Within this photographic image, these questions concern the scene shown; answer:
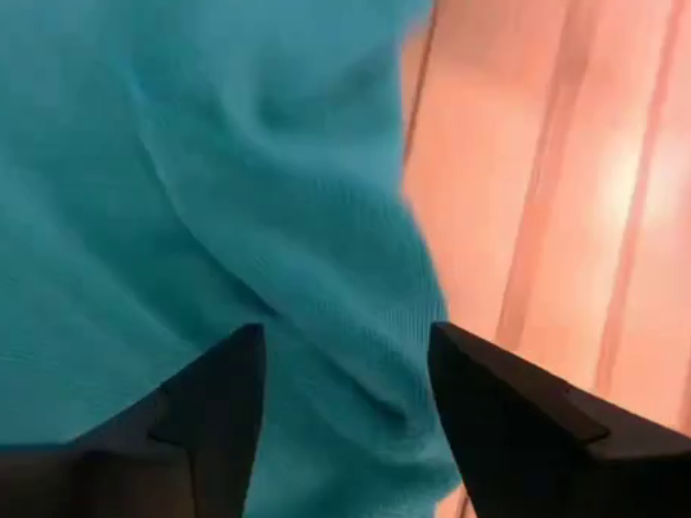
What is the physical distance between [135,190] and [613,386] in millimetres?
165

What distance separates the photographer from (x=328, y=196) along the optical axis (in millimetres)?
124

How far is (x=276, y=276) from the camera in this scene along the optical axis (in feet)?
0.40

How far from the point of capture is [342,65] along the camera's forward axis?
0.13 m

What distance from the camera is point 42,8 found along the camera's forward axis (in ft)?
0.35

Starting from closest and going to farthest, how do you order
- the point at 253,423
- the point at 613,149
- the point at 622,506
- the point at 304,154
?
the point at 622,506 < the point at 253,423 < the point at 304,154 < the point at 613,149

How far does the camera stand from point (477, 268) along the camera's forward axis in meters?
0.15

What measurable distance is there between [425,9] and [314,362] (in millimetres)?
102

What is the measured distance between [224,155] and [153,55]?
28 mm

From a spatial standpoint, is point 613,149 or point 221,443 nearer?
point 221,443

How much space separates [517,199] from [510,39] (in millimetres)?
49

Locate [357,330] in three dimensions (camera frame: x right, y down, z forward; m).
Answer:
(0.003, 0.018, 0.123)

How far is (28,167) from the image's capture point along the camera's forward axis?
0.11 m

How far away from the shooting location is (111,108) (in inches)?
4.39

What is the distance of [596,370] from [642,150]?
7.7 centimetres

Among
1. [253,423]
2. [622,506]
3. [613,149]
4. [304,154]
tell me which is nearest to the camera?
[622,506]

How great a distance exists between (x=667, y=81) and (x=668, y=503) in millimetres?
178

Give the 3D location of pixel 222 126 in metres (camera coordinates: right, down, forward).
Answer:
(-0.030, -0.032, 0.117)

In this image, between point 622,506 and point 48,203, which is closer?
point 622,506

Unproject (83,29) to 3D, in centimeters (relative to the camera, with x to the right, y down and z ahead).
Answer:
(-6.0, -5.3, 10.9)

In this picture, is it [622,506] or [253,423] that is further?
[253,423]

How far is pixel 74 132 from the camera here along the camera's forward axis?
0.11 metres

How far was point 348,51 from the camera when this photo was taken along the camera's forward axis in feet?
0.43
